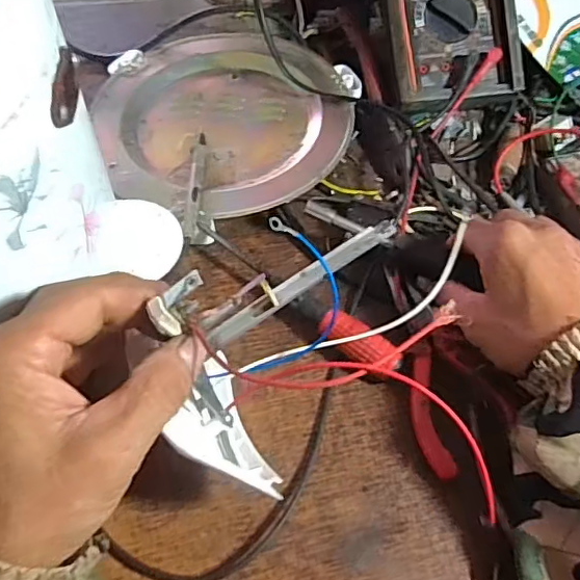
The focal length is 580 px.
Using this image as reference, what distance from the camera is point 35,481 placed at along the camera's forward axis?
22.1 centimetres

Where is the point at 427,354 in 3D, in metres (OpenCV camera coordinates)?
(0.089, 0.040, 0.367)

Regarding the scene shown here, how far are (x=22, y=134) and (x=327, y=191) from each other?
0.813 feet

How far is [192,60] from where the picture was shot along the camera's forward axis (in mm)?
518

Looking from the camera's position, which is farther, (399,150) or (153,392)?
(399,150)

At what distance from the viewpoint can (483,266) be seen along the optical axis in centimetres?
33.2

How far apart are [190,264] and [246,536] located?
181 mm

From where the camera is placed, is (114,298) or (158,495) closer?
(114,298)

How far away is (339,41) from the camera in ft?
1.766

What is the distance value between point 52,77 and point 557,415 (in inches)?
11.06

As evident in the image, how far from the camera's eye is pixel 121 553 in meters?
0.319

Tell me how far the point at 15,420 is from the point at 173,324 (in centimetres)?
6.8

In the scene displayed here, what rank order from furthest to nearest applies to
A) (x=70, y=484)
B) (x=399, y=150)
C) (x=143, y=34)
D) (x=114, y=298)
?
1. (x=143, y=34)
2. (x=399, y=150)
3. (x=114, y=298)
4. (x=70, y=484)

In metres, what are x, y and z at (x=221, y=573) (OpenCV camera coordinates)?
(-0.033, 0.144, 0.315)

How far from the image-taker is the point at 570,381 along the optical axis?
0.281 meters

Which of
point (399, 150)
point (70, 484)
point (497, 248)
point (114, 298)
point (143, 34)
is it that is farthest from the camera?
point (143, 34)

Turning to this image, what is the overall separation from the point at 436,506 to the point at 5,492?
0.220 meters

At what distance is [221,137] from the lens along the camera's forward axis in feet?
1.545

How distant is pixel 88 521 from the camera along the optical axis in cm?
22.8

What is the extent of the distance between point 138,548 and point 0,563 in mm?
116

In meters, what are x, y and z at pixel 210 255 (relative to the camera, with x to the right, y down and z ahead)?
(-0.054, -0.026, 0.423)

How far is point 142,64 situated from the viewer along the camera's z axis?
0.514 meters
